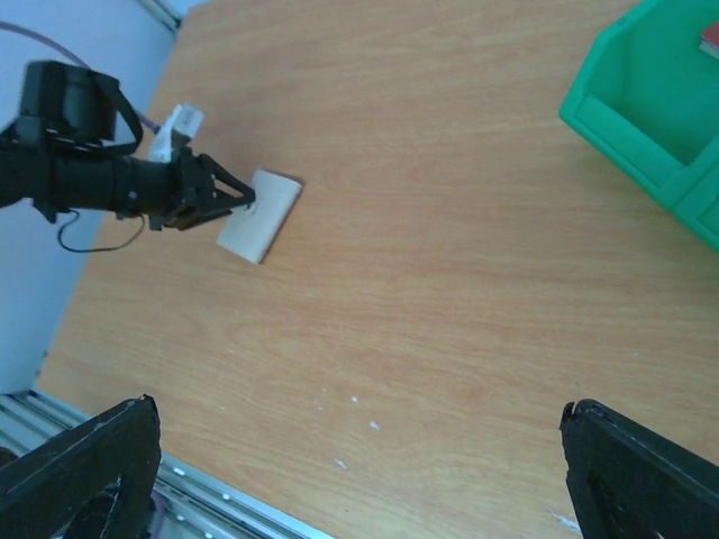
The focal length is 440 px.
Q: Relative to the camera, is the spot at pixel (x=132, y=314) farther off than the spot at pixel (x=470, y=350)?
A: No
B: Yes
A: B: Yes
Q: The spot at pixel (x=657, y=463) vs the spot at pixel (x=387, y=403): is the first one nearer the camera?
A: Yes
B: No
A: A: Yes
Q: what is distance of the spot at pixel (x=663, y=103) to the camera
A: 23.1 centimetres
B: 79.8 centimetres
C: 35.0 centimetres
D: 52.8 centimetres
A: C: 35.0 centimetres
Q: Please report the distance between the lens and the spot at pixel (x=53, y=63).
A: 176.0 centimetres
B: 80.5 centimetres
C: 16.8 centimetres
D: 36.8 centimetres
A: D: 36.8 centimetres
Q: Report the depth value at the spot at pixel (x=573, y=47).
A: 8.5 centimetres
B: 40.6 centimetres
C: 89.0 centimetres
D: 18.5 centimetres
A: B: 40.6 centimetres
